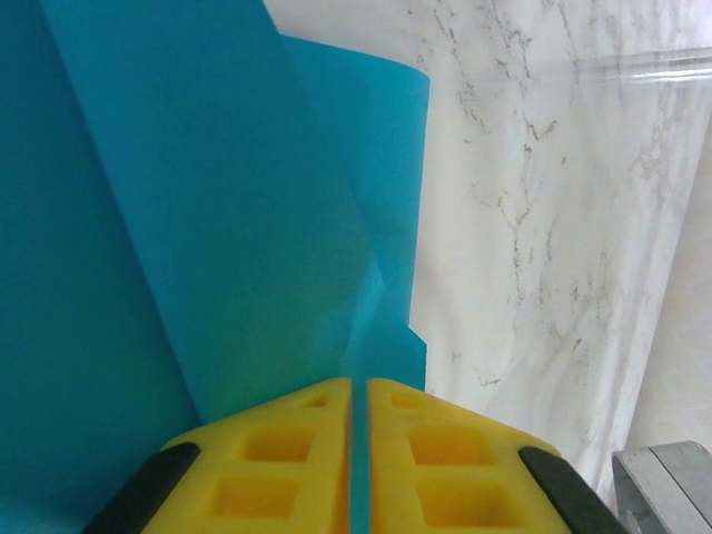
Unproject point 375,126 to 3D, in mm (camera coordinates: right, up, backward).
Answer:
(4, 27, -85)

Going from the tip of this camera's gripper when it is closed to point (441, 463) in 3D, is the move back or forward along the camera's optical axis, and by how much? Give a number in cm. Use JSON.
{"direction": "back", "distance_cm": 2.4}

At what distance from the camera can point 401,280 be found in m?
0.10

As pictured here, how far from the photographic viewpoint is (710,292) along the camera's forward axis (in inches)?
22.67

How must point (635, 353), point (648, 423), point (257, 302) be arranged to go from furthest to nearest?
point (648, 423), point (635, 353), point (257, 302)

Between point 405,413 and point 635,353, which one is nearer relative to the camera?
point 405,413

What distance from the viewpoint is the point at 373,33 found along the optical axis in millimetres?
84

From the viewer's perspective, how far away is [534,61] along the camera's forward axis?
0.14 metres

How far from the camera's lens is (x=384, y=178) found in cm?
9.1

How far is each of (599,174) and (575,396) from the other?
0.481ft

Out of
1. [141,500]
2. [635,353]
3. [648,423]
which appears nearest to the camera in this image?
[141,500]

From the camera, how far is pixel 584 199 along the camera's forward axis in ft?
0.69

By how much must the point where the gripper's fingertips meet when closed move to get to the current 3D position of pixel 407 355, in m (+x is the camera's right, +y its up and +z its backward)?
(0.012, 0.007, -0.014)

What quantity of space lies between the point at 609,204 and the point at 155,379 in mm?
261

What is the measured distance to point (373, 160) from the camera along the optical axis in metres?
0.09

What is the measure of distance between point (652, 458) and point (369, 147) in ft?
0.38

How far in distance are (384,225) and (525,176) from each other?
82 mm

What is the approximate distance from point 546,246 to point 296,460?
149 mm

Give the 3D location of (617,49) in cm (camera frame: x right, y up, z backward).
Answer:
(12.5, 10.2, -20.5)

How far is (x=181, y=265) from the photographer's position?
2.43 inches

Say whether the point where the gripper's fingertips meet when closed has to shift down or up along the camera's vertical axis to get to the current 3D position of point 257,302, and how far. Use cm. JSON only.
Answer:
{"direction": "up", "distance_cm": 2.4}

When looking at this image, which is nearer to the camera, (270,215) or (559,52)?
(270,215)

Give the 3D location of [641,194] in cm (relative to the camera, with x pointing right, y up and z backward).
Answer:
(21.1, 5.2, -31.8)

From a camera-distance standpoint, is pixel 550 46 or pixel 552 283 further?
pixel 552 283

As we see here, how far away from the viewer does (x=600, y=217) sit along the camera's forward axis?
239 mm

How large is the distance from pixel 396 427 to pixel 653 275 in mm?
499

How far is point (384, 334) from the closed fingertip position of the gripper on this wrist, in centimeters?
1.6
